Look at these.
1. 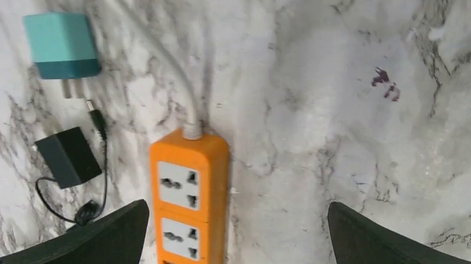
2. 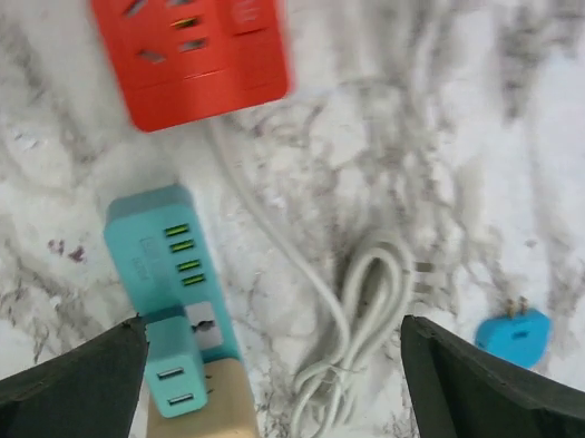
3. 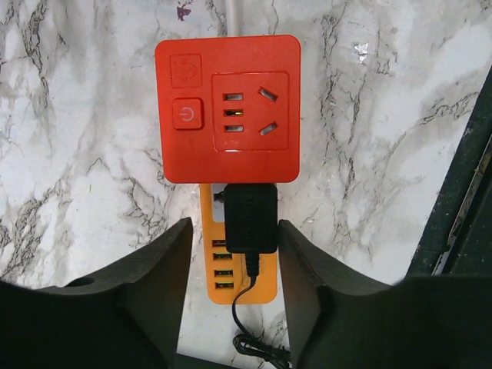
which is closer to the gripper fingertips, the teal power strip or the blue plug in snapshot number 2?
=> The teal power strip.
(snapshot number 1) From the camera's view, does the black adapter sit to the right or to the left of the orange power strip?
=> Left.
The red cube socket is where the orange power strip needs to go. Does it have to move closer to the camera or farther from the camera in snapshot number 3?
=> Closer.
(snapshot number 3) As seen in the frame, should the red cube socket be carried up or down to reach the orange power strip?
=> Down.
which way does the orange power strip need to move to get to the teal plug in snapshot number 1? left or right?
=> Left.
